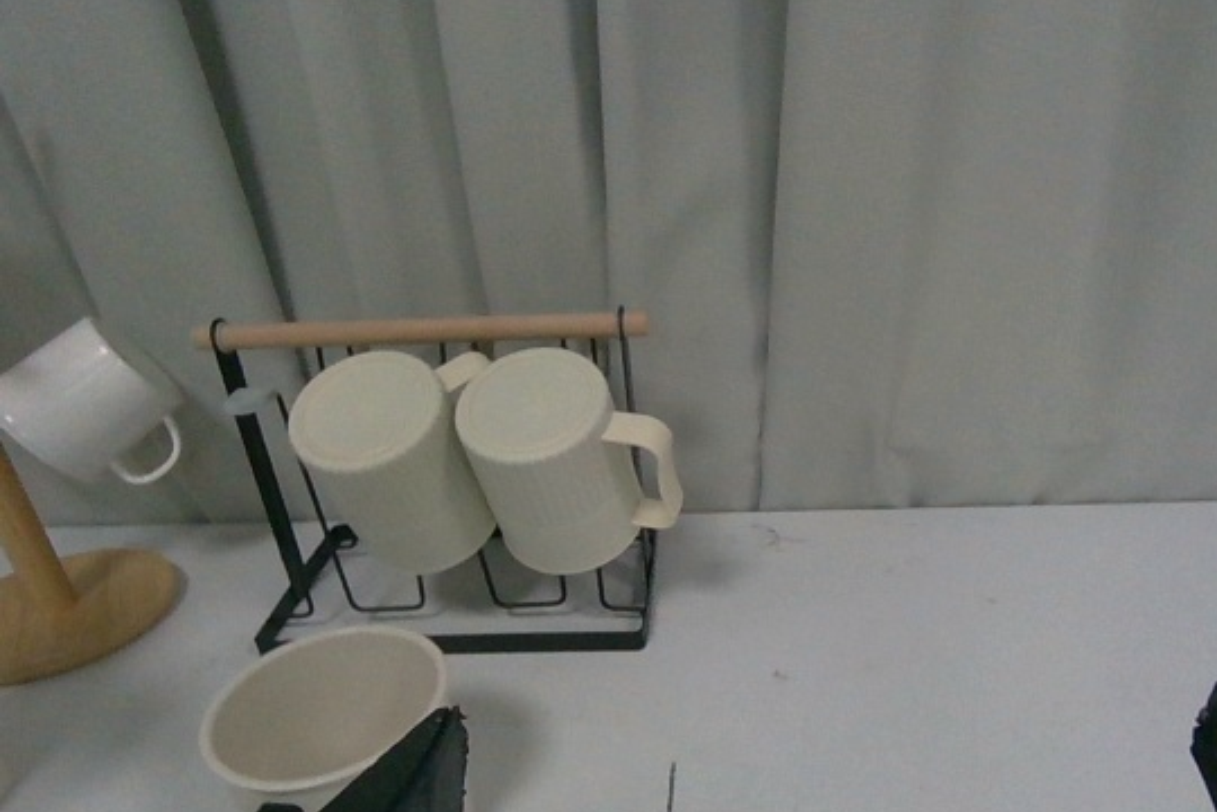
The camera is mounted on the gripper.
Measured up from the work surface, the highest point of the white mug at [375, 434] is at 6.7 in.
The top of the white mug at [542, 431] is 6.6 in above the work surface.
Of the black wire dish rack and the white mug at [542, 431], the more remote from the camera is the black wire dish rack.
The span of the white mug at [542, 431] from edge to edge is 3.5 in.
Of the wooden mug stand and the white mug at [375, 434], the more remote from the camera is the wooden mug stand.
